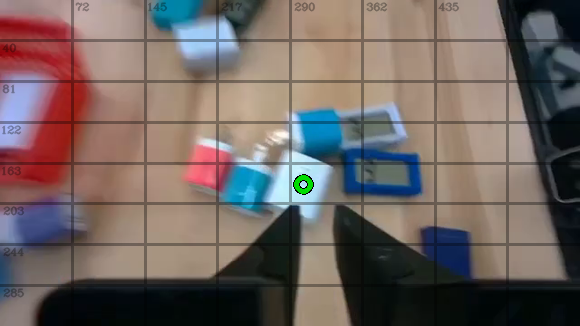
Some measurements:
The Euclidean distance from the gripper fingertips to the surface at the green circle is 10.1 centimetres.
